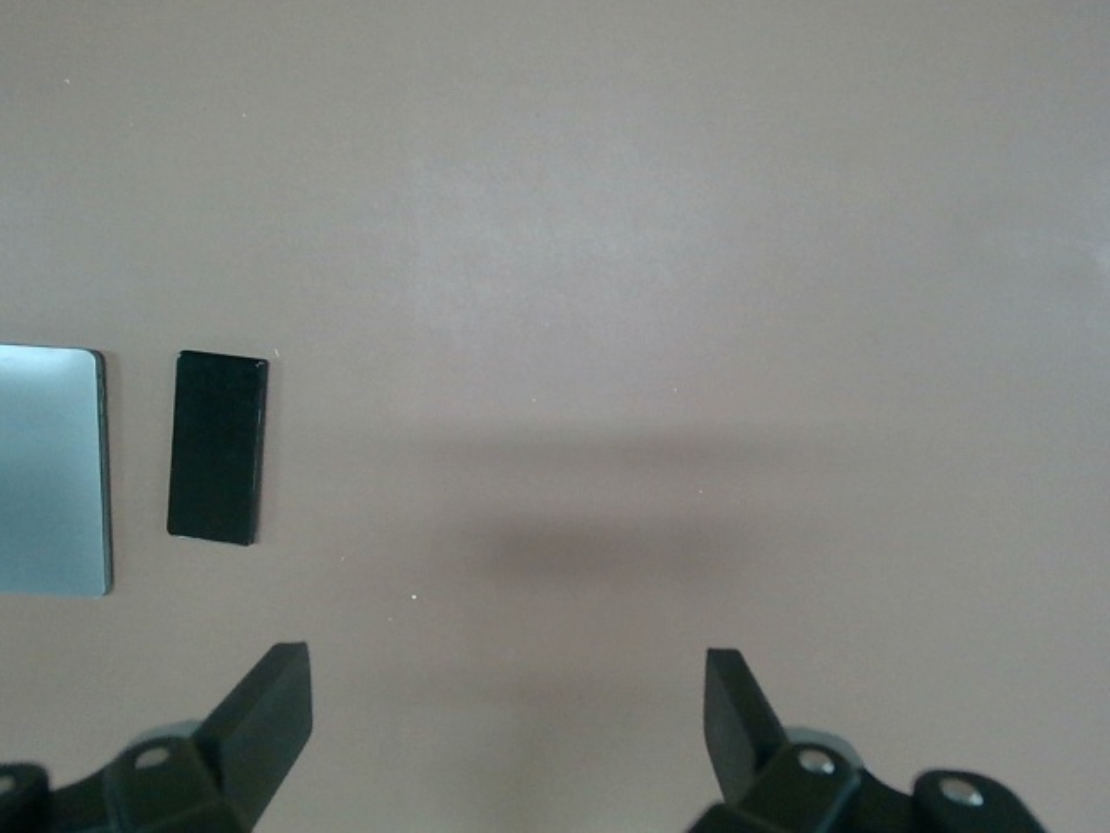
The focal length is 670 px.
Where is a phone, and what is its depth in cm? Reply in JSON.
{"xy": [221, 389], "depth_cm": 54.5}
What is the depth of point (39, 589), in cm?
57.4
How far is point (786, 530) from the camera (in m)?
0.560
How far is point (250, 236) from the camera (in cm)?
53.4
